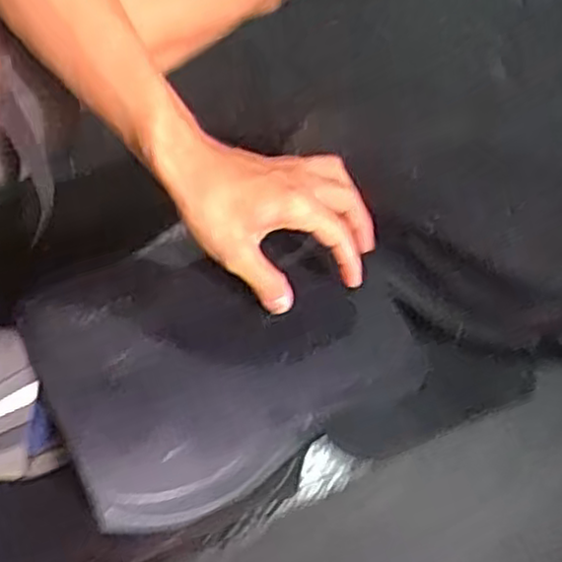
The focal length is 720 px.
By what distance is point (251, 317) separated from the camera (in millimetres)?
528

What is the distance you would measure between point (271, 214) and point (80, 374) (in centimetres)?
16.4

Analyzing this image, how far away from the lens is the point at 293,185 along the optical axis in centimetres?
48.4

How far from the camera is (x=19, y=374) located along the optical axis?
46.0 centimetres

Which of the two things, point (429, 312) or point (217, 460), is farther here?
point (429, 312)

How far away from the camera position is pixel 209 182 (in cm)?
46.7

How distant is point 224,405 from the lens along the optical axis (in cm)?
49.8

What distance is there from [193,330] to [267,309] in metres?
0.06

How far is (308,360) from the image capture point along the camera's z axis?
0.52 meters

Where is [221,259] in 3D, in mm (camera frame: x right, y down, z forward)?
(-40, -13, 479)

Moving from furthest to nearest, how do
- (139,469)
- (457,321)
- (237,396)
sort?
(457,321), (237,396), (139,469)

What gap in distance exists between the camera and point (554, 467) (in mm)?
483

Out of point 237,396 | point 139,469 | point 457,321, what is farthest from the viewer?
point 457,321

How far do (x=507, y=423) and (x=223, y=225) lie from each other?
23.8 cm

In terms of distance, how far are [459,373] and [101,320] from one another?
10.31 inches

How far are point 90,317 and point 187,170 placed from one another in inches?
4.70

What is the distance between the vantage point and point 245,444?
1.601ft

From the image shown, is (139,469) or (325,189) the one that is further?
(325,189)

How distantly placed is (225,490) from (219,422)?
0.05 m

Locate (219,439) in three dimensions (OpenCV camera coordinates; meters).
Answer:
(-0.042, 0.109, 0.485)

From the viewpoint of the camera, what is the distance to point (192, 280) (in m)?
0.53

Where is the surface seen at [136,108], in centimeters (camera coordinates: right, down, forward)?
(-8.9, -10.3, 45.4)

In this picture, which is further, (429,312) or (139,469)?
(429,312)
